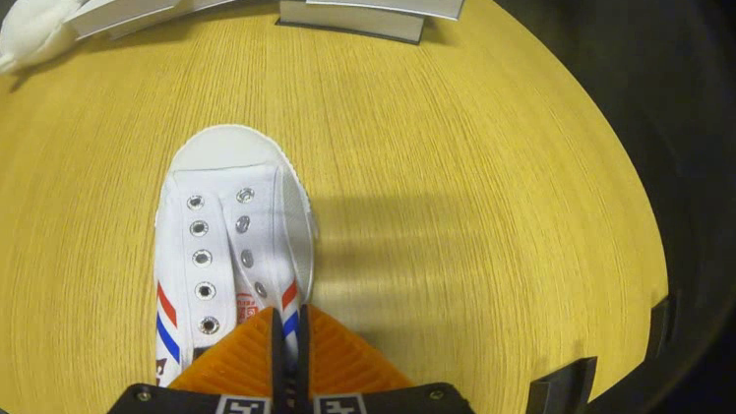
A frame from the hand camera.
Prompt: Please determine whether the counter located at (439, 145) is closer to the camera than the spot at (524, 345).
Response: No

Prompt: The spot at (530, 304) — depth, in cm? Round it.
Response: 21 cm

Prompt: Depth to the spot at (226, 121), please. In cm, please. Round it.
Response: 23 cm

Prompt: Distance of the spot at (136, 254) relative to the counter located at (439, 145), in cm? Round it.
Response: 24 cm

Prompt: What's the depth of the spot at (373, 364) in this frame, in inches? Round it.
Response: 4 in

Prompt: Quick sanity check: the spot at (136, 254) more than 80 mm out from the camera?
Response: Yes

